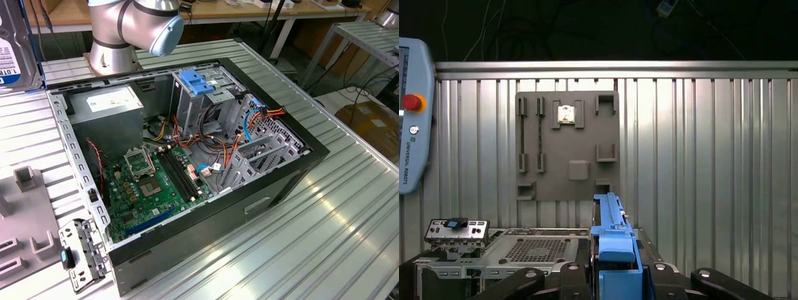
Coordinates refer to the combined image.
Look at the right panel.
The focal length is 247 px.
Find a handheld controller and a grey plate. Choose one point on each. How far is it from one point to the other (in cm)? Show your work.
Handheld controller: at (412, 113), depth: about 45.7 cm
Grey plate: at (567, 147), depth: about 48.6 cm
Gap in the image plane: about 29.5 cm
Depth gap = 48.6 - 45.7 = 2.9 cm
Straight-line distance = sqrt(gap in the image plane^2 + depth gap^2) = sqrt(29.5^2 + 2.9^2) = 29.6 cm
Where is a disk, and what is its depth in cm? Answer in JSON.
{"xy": [614, 241], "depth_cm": 12.6}
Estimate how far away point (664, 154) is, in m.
0.50
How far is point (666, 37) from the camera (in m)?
1.32
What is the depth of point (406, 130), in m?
0.46
